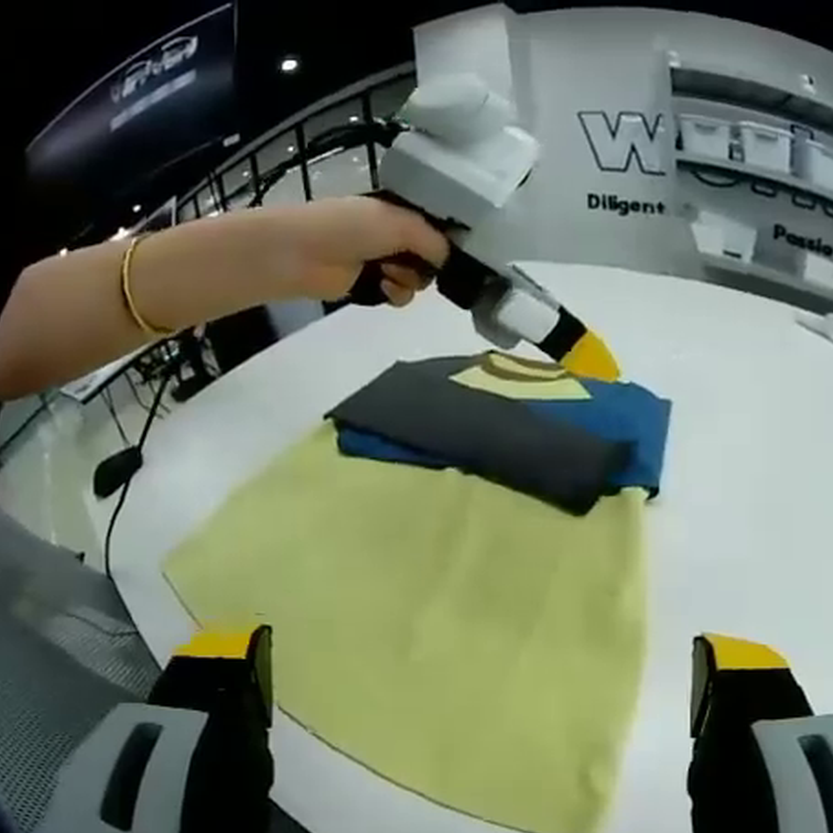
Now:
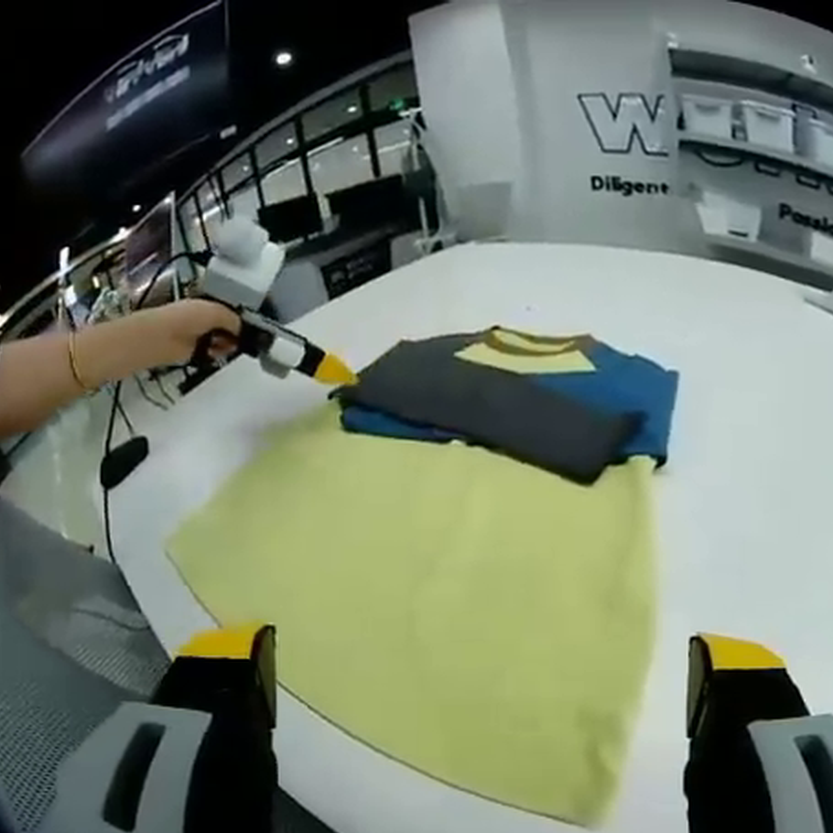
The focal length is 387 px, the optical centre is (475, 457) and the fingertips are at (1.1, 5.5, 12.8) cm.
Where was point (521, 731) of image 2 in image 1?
[514, 754]
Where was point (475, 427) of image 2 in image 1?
[469, 454]
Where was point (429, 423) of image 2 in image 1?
[424, 448]
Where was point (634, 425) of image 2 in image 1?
[627, 455]
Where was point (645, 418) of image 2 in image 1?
[638, 448]
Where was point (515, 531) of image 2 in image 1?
[509, 560]
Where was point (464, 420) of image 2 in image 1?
[459, 446]
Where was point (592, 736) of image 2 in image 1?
[583, 760]
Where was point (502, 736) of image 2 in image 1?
[495, 759]
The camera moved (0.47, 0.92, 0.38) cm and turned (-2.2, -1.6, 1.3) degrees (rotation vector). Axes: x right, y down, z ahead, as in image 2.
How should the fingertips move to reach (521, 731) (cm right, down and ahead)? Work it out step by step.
Same point in image 1: (514, 754)
Lens distortion: too large to triangulate
Estimated depth ≈ 14.7 cm
Right of the camera ≈ 2.1 cm
Down from the camera ≈ 12.8 cm
From the fingertips = (right, down, depth) - fingertips = (2.1, 12.8, 14.7) - (1.1, 5.5, 12.8) = (1.0, 7.3, 1.9) cm
Between the fingers? no
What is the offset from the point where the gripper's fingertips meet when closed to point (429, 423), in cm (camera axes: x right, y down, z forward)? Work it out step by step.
Same point in image 1: (424, 448)
Lens distortion: small
Corrected for the turn = (424, 448) rotated by (2.2, 1.6, -1.3) degrees = (435, 434)
Disparity in y = 434 - 423 = 11 px
Pixels from centre = 434 - 457 = -23 px
Depth = (focal length · move down - pixels from centre · move ahead) / disparity = (387 · 0.92 - (-23) · 0.38) / 11 = (356.04 - (-8.74)) / 11 = 364.78 / 11 = 33.2 cm
Right of the camera = (x - centre x) · depth / focal length = (429 - 475) · 33.2 / 387 = -3.9 cm
Down from the camera = (y - centre y) · depth / focal length = (423 - 457) · 33.2 / 387 = -2.9 cm
From the fingertips = (right, down, depth) - fingertips = (-3.9, -2.9, 33.2) - (1.1, 5.5, 12.8) = (-5.0, -8.4, 20.4) cm
Between the fingers? no
